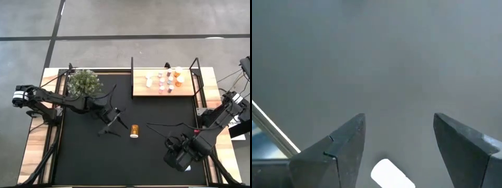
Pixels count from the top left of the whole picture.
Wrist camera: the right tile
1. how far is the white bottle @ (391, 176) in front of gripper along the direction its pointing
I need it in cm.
9.7 cm from the fingertips.
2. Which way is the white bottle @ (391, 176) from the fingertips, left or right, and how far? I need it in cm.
0.6 cm left to line up with the white bottle @ (391, 176).
